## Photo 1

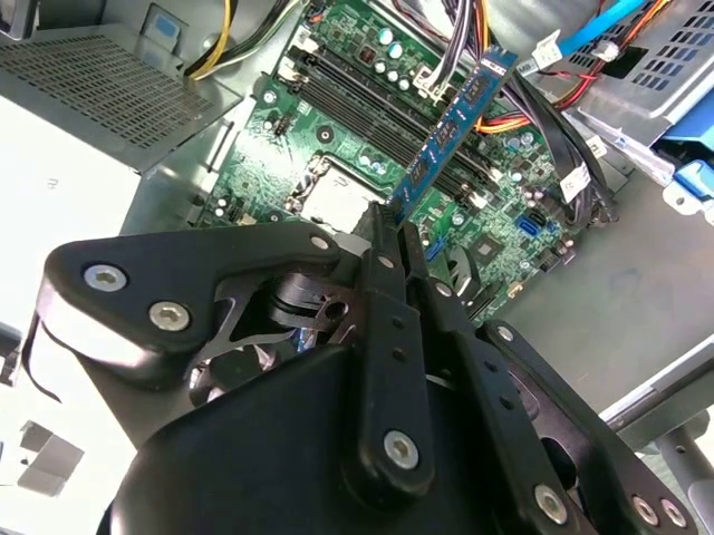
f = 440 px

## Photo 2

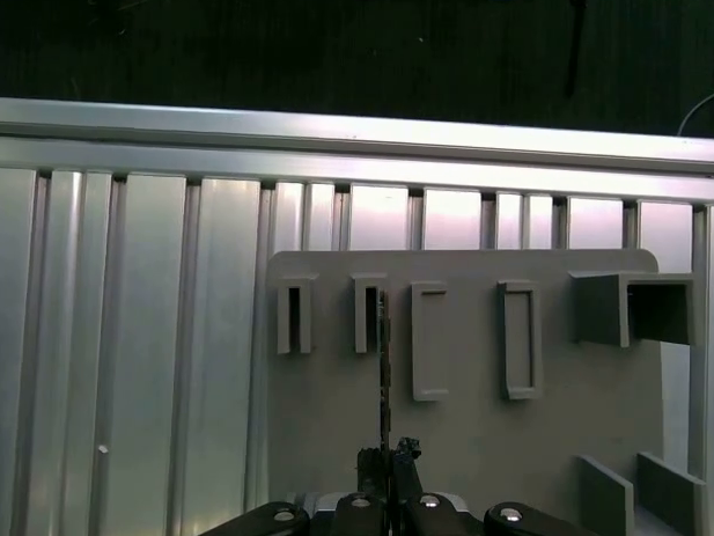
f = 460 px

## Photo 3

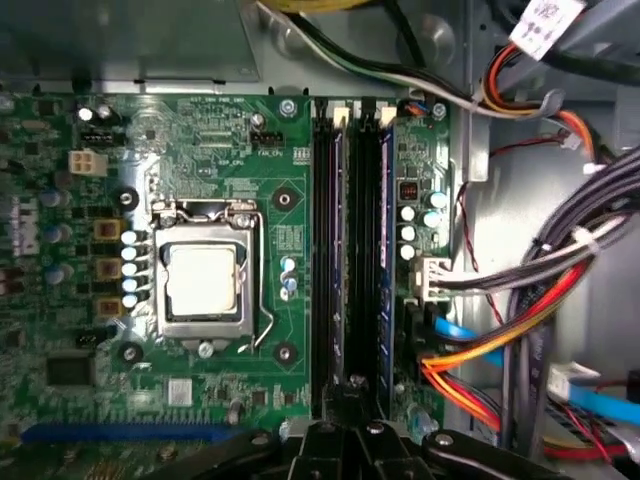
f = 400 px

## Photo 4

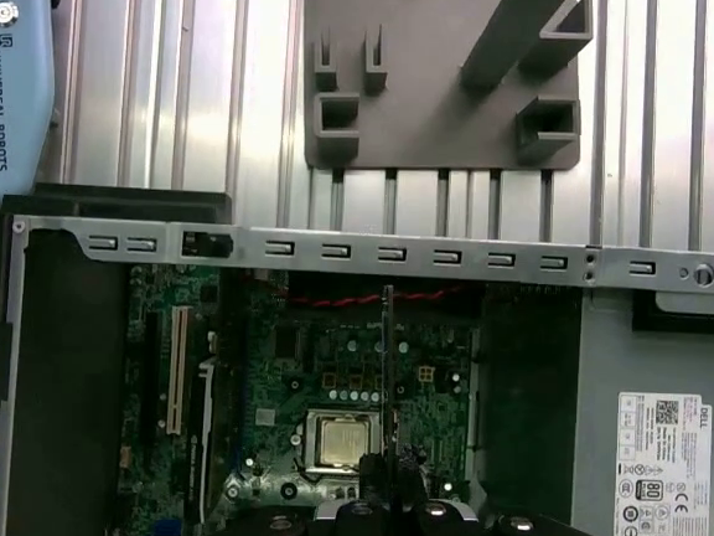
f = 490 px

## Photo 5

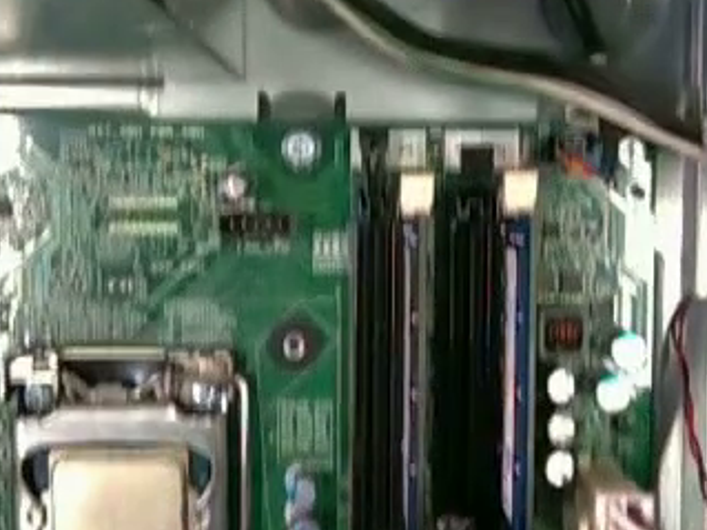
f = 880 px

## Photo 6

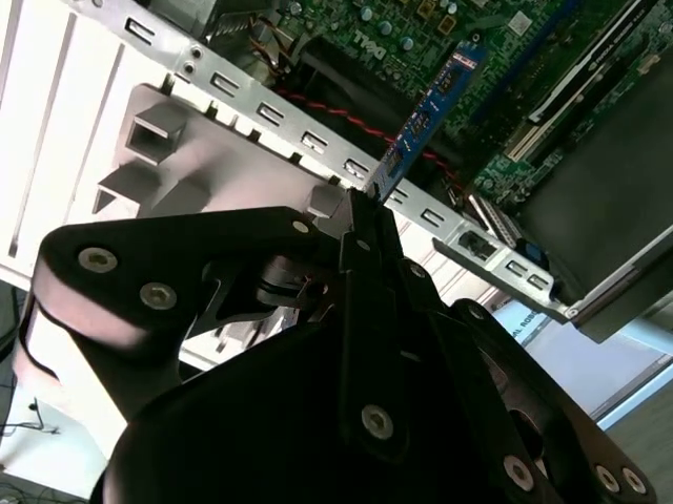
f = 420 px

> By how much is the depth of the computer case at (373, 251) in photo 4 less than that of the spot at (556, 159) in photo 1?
35 millimeters
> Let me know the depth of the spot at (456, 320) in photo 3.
about 207 millimeters
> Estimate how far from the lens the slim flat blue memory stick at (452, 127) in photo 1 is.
about 152 millimeters
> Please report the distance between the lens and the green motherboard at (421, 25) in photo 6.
about 296 millimeters
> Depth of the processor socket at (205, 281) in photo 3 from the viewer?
about 186 millimeters
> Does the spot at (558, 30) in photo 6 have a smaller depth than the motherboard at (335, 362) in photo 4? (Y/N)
Y
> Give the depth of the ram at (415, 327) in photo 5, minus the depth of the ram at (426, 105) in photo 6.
45 millimeters
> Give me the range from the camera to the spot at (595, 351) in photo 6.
about 432 millimeters
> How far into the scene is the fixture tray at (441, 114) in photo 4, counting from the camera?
about 368 millimeters
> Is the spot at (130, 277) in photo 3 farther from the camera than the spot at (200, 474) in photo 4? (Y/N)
N
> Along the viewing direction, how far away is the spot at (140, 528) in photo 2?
about 233 millimeters
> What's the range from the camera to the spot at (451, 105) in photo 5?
about 199 millimeters
